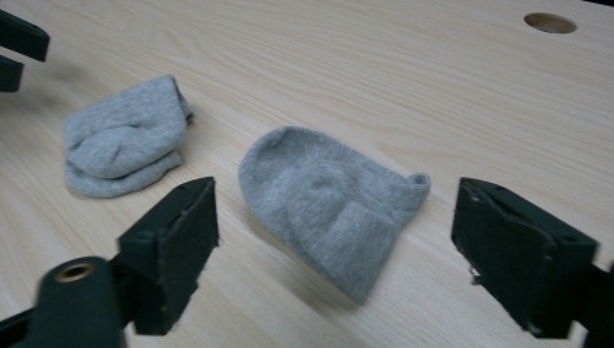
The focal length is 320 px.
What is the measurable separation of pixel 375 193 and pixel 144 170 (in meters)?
0.141

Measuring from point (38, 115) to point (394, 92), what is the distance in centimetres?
28.2

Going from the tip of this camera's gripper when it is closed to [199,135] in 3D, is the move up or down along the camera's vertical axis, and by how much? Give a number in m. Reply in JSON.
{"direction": "up", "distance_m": 0.036}

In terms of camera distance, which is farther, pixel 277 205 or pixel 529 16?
pixel 529 16

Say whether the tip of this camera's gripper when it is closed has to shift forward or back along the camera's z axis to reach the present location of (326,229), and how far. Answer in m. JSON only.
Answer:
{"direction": "forward", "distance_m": 0.030}

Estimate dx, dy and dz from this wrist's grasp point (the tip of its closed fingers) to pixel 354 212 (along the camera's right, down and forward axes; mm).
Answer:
(14, 10, 36)

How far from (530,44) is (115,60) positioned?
1.309 feet

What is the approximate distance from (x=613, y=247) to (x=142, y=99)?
28.6 centimetres

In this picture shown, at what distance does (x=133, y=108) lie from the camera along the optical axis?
0.203 metres

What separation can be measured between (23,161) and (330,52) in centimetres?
25.4

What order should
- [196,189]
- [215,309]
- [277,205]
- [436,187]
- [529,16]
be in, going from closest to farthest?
[196,189] → [215,309] → [277,205] → [436,187] → [529,16]

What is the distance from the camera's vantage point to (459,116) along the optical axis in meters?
0.235

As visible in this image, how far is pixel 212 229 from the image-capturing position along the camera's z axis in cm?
9.0

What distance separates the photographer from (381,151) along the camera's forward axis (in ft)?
0.699

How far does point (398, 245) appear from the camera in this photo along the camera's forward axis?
0.168 m

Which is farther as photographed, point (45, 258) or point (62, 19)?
point (62, 19)

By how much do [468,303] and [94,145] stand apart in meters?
0.226

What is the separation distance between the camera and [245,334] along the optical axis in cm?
14.2

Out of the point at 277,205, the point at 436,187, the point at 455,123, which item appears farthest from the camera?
the point at 455,123

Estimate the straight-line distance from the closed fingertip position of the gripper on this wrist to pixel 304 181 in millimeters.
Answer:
39

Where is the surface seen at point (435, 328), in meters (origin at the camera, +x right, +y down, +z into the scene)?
(0.059, 0.070, 0.142)

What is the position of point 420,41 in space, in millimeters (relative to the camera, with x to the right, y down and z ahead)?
(113, -131, 308)

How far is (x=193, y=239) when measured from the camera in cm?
7.7

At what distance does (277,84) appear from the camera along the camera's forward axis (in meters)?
0.264

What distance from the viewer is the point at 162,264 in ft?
0.208

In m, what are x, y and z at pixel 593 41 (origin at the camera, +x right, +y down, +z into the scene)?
(0.280, -0.130, 0.305)
